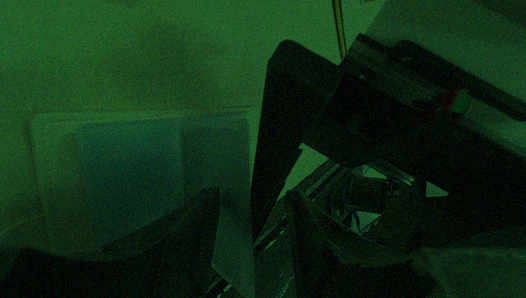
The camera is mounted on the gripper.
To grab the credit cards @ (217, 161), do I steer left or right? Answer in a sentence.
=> Horizontally, the credit cards @ (217, 161) is offset from the gripper to the left.
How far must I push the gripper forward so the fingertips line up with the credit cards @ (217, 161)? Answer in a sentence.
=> The credit cards @ (217, 161) lies ahead of the gripper tips, along the gripper axis, by 0.7 in.
